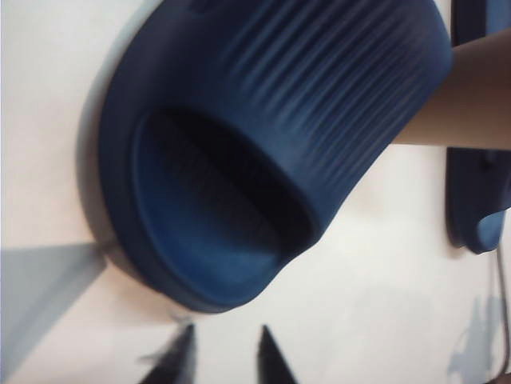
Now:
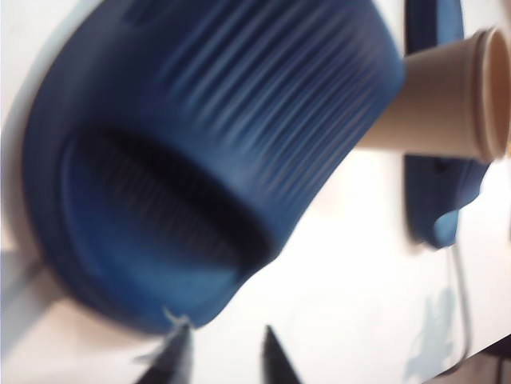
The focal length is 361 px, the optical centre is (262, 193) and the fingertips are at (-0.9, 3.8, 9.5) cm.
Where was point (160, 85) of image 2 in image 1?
[223, 66]
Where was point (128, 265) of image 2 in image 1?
[182, 238]
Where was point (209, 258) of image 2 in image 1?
[253, 239]
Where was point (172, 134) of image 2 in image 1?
[230, 114]
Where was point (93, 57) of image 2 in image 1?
[162, 45]
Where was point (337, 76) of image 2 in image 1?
[387, 57]
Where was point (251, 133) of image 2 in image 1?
[301, 113]
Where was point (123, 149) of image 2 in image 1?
[184, 130]
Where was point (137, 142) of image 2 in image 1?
[198, 122]
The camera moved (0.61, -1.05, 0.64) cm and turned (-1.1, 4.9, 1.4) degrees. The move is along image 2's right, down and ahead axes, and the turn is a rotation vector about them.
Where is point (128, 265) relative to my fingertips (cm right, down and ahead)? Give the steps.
Same point in image 1: (182, 238)
Lens distortion: small
Without the rotation = (182, 238) rotated by (1.1, -4.9, -1.4) degrees = (150, 234)
Disparity in y = 234 - 265 = -31 px
Pixels from centre = 234 - 193 = 41 px
Depth = (focal length · move down - pixels from centre · move ahead) / disparity = (361 · (-1.05) - 41 · 0.64) / (-31) = (-379.05 - 26.24) / (-31) = -405.29 / (-31) = 13.1 cm
Right of the camera = (x - centre x) · depth / focal length = (128 - 262) · 13.1 / 361 = -4.9 cm
Down from the camera = (y - centre y) · depth / focal length = (265 - 193) · 13.1 / 361 = 2.6 cm
Offset = (right, down, depth) - fingertips = (-4.9, 2.6, 13.1) - (-0.9, 3.8, 9.5) = (-4.0, -1.2, 3.6) cm
If I closed now, would that point be between the fingertips? no
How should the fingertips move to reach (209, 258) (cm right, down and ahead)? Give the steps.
Same point in image 1: (253, 239)
Lens distortion: small
Without the rotation = (253, 239) rotated by (1.1, -4.9, -1.4) degrees = (223, 233)
Disparity in y = 233 - 258 = -25 px
Pixels from centre = 233 - 193 = 40 px
Depth = (focal length · move down - pixels from centre · move ahead) / disparity = (361 · (-1.05) - 40 · 0.64) / (-25) = (-379.05 - 25.6) / (-25) = -404.65 / (-25) = 16.2 cm
Right of the camera = (x - centre x) · depth / focal length = (209 - 262) · 16.2 / 361 = -2.4 cm
Down from the camera = (y - centre y) · depth / focal length = (258 - 193) · 16.2 / 361 = 2.9 cm
Offset = (right, down, depth) - fingertips = (-2.4, 2.9, 16.2) - (-0.9, 3.8, 9.5) = (-1.5, -0.9, 6.7) cm
If I closed now, would that point be between the fingertips? no
